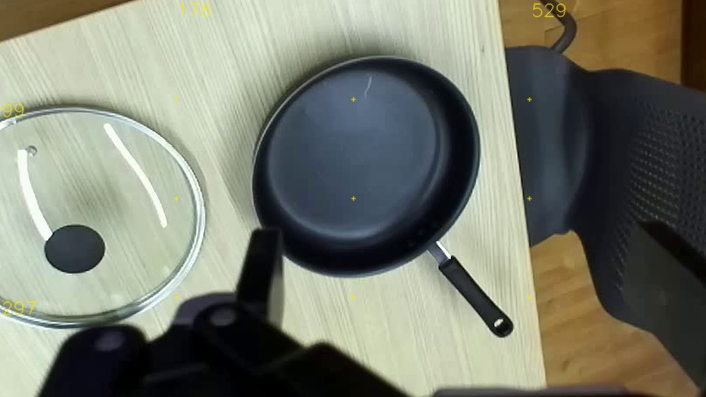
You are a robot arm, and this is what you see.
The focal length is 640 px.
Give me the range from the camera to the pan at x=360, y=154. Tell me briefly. Roughly 79.2 centimeters from the viewpoint.
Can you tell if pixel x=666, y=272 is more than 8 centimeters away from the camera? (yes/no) Yes.
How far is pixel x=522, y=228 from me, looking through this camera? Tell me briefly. I'd estimate 93.4 centimeters.
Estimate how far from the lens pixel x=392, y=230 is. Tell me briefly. Around 84.1 centimeters.
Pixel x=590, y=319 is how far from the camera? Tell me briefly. Roughly 225.0 centimeters.
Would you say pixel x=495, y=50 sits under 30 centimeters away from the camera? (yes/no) No.
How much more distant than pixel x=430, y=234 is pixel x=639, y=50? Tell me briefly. Looks like 102.2 centimeters.
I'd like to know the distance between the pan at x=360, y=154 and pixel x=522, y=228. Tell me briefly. Estimated: 29.1 centimeters.
